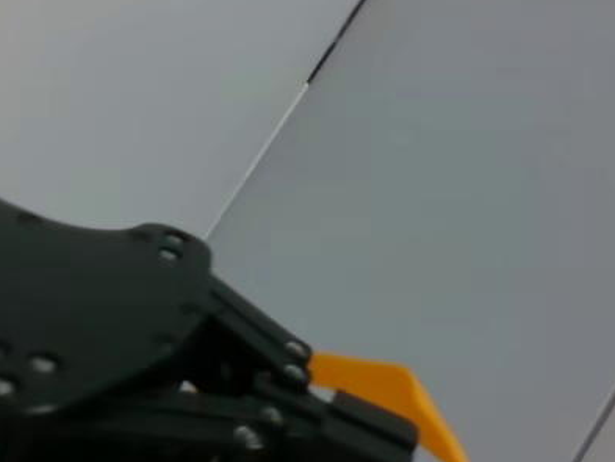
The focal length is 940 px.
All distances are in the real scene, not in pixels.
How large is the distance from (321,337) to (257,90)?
250 millimetres

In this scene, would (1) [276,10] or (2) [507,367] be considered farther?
(1) [276,10]

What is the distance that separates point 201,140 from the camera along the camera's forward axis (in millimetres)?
788

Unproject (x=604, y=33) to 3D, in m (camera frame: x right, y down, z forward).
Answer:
(0.184, -0.122, 0.600)

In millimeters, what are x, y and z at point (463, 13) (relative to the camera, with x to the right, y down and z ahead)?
(112, -156, 687)

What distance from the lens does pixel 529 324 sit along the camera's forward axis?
0.540m

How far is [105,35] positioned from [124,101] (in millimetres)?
54

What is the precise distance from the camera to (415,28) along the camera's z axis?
712mm

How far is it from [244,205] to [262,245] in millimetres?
48

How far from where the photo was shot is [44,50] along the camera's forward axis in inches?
27.48

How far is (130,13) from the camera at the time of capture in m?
0.718

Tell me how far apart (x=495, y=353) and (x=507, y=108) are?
0.169m

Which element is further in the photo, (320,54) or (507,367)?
(320,54)

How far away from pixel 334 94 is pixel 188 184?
15.1 centimetres

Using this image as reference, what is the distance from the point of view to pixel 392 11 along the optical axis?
2.420 ft

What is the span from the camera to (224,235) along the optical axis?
75.9 centimetres

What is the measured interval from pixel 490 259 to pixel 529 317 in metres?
0.050

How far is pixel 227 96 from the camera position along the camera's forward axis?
782mm

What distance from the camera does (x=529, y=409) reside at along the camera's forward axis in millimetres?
517

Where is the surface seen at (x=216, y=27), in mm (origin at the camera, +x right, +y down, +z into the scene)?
(-72, -161, 752)
